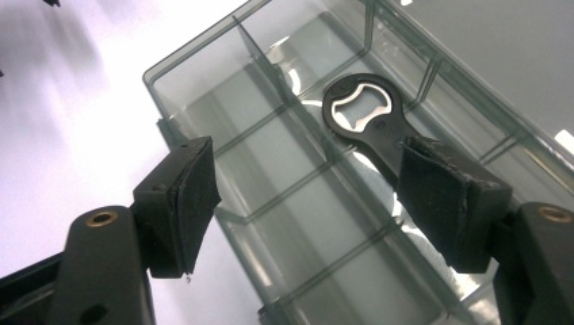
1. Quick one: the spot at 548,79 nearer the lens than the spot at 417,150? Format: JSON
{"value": false}
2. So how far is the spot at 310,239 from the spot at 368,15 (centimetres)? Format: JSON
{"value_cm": 13.4}
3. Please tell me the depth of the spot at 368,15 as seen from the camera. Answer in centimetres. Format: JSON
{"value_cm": 17.2}
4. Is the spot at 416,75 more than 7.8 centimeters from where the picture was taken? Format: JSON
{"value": true}
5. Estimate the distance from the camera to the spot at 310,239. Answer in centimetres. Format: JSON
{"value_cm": 16.5}
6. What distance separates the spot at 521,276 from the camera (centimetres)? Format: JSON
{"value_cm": 6.3}
